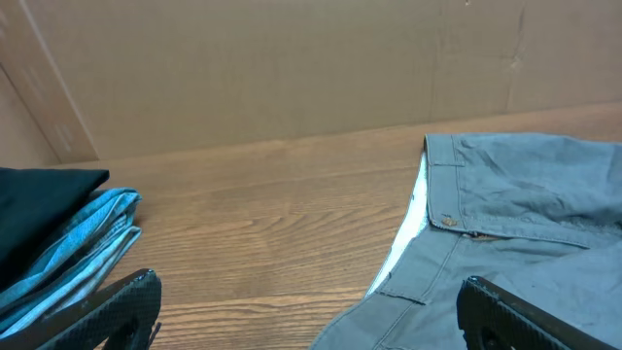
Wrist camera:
[request] Should the grey fabric at (523,229) be slid right or left to be centred horizontally, assuming the camera doesn't move?
[reply] left
[request] i want the grey fabric at (523,229) where the black garment at (44,194) is. how far left/right, up/down and forward/back in camera terms? Answer in centimeters. Use signs: + is left and down and forward.
[reply] 49.8, -3.7, -0.3
